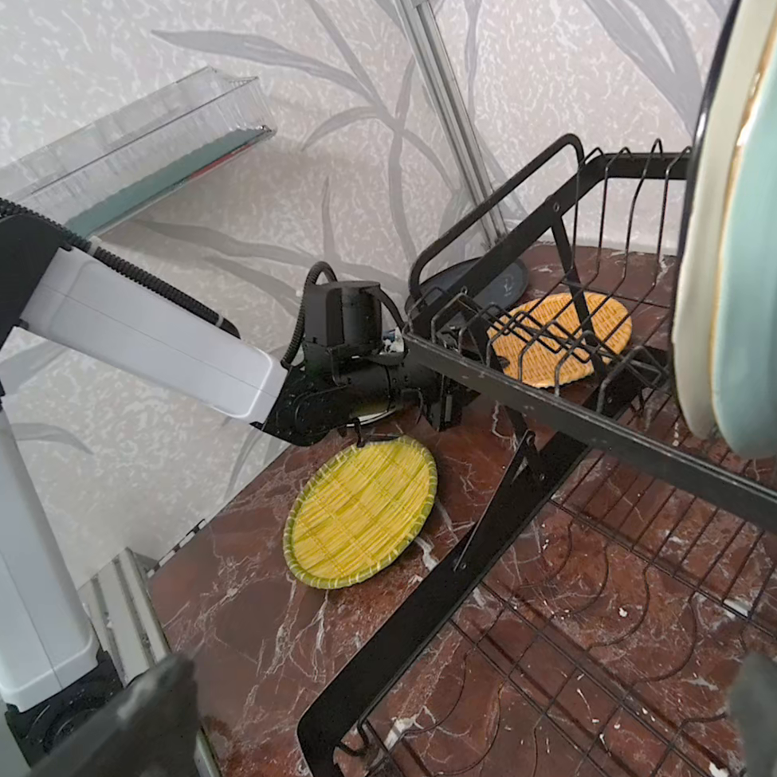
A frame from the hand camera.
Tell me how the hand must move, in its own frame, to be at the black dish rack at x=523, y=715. right 4.3 cm, down 29.1 cm and forward 18.0 cm
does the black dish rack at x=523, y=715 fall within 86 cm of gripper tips yes
